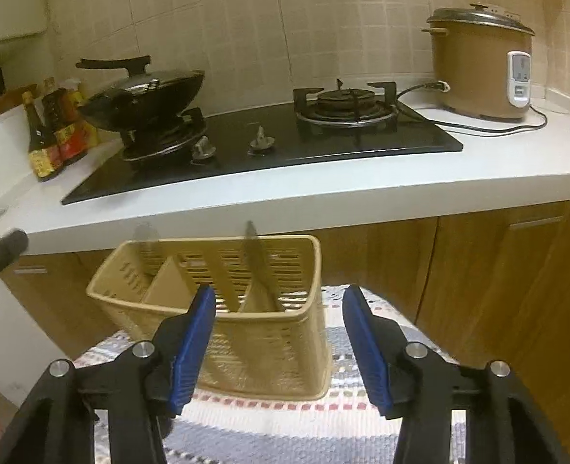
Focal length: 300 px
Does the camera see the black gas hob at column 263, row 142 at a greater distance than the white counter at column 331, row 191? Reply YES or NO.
YES.
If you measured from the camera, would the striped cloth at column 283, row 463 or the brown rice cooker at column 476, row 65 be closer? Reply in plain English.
Going with the striped cloth.
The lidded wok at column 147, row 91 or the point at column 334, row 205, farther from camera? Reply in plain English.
Looks like the lidded wok at column 147, row 91.
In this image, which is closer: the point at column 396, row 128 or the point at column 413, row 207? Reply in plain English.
The point at column 413, row 207 sits closer.
